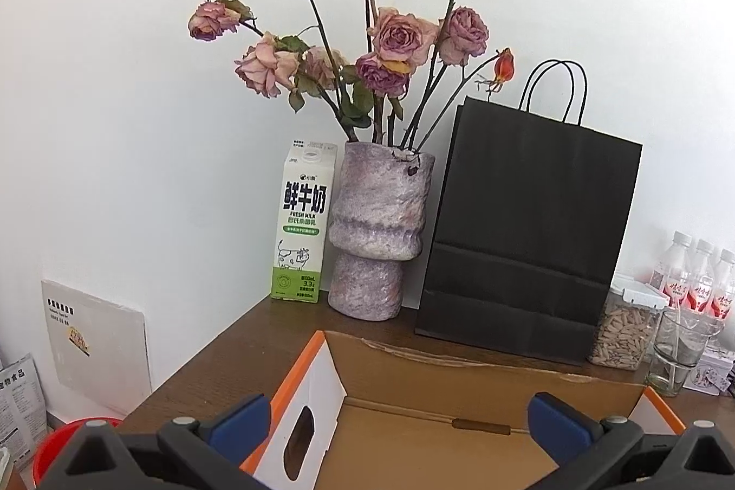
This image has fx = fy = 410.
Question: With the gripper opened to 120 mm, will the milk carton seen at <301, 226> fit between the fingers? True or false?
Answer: true

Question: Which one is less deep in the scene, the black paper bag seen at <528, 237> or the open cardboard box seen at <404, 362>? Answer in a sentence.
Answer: The nearer to the camera, of the black paper bag seen at <528, 237> and the open cardboard box seen at <404, 362>, is the open cardboard box.

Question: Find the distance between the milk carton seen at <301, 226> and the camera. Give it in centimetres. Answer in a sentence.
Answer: In this image, the depth of the milk carton seen at <301, 226> is roughly 56.0 cm.

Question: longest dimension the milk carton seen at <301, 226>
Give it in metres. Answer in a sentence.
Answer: The true length of the milk carton seen at <301, 226>, not its pixel size, is 0.235 m.

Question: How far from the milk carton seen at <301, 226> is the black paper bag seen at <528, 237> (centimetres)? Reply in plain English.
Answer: Straight-line distance, the black paper bag seen at <528, 237> to the milk carton seen at <301, 226>: 31.5 cm.

